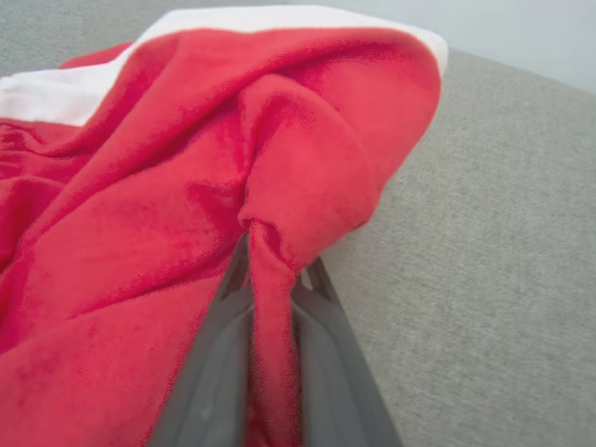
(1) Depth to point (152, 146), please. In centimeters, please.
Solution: 11.3 cm
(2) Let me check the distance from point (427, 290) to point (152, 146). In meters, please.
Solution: 0.112 m
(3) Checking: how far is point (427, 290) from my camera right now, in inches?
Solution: 6.0 in
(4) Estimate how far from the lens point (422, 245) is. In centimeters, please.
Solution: 16.5 cm
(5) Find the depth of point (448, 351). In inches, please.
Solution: 5.5 in
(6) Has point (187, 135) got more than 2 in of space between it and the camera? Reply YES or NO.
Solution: YES
